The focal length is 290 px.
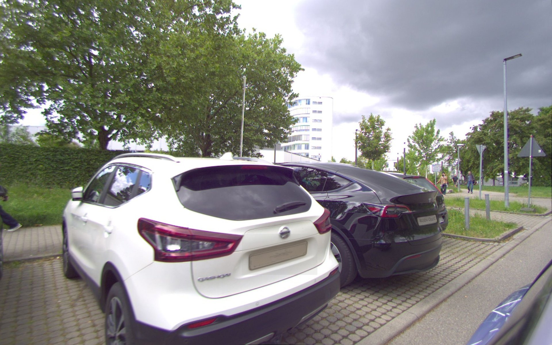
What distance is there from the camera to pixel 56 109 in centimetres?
1276

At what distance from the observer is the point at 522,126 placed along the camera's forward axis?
3324cm

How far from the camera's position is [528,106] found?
1349 inches

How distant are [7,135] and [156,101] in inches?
741

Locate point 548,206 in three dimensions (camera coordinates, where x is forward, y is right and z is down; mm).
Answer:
(13068, 12656, 1627)

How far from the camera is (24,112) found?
13199 millimetres

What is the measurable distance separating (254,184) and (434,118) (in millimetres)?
28437

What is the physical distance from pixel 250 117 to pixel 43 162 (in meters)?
13.7

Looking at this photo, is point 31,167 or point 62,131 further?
point 62,131

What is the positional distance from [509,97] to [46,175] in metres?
18.2

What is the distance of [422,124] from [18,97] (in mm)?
28710

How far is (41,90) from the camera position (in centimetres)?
1158

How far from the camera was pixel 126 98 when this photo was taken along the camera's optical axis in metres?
10.6

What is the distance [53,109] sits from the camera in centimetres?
1249

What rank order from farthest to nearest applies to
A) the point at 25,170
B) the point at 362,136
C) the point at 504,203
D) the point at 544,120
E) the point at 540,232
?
the point at 544,120 > the point at 362,136 > the point at 504,203 > the point at 25,170 > the point at 540,232

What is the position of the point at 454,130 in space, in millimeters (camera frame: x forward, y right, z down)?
(58136, 37059, -7694)

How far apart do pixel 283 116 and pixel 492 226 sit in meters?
17.9

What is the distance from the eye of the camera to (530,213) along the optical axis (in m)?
10.5

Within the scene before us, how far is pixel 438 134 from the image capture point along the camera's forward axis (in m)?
26.2

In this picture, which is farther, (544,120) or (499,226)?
(544,120)

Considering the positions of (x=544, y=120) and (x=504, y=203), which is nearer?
(x=504, y=203)

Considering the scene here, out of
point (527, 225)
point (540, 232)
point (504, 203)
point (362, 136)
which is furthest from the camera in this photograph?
point (362, 136)

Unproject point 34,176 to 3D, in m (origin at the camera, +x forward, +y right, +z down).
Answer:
(10.54, -8.78, 0.27)
